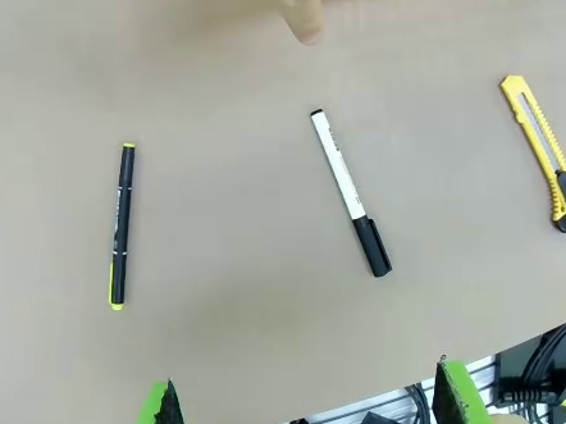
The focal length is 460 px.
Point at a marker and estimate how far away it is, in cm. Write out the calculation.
Location: (364, 226)
Opposite edges: (319, 110), (384, 275)
Size in the image = sqrt((384 - 319)^2 + (275 - 110)^2) = 177 px
Physical size: about 13.6 cm
Distance = focal length * physical size / size in the image = 460 * 13.6 / 177 = 35.3 cm
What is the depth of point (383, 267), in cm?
35.5
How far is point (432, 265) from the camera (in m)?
0.36
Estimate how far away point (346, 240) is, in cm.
36.1
